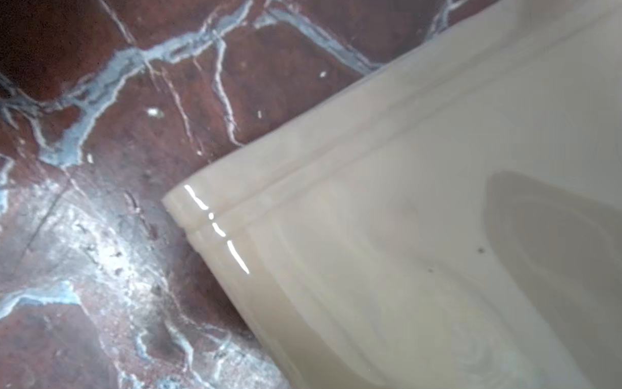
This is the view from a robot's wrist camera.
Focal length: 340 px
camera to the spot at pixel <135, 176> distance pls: 4.2 inches
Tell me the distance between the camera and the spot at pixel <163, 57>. 4.2 inches
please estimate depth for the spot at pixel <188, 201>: 4.3 inches
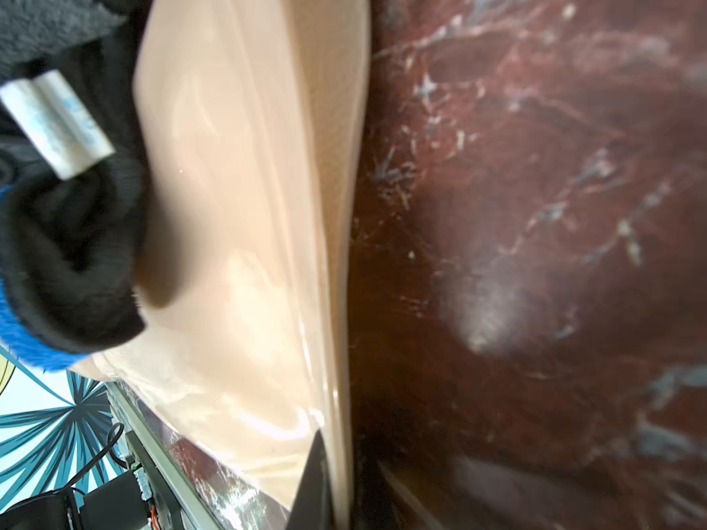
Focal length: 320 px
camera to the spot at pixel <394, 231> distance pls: 3.0 inches
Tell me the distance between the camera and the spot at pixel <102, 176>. 3.8 inches
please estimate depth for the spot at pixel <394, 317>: 3.2 inches
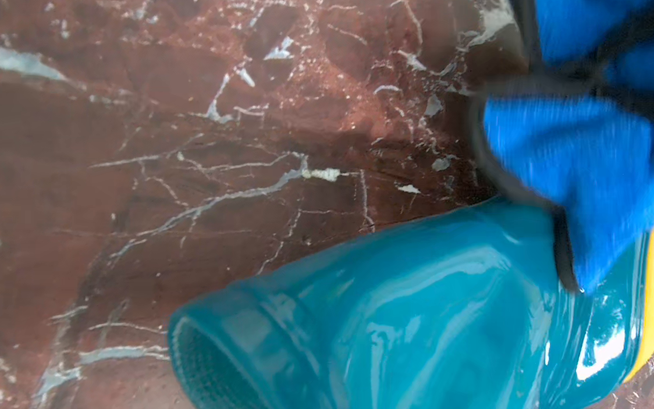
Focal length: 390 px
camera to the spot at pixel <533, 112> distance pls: 6.6 inches
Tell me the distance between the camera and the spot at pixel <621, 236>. 6.7 inches
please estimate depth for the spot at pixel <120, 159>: 6.4 inches
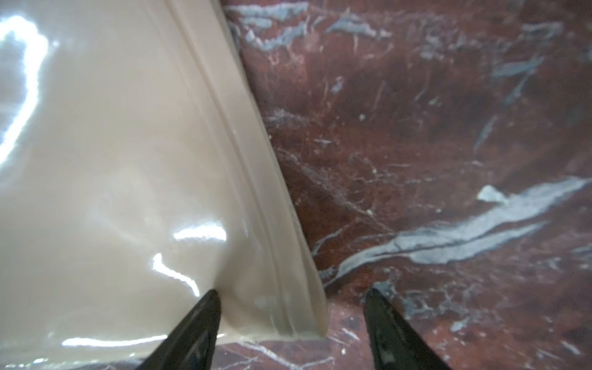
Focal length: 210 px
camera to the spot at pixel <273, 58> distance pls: 2.9 inches
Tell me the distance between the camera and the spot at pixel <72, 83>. 3.2 inches
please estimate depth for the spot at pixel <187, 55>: 3.0 inches
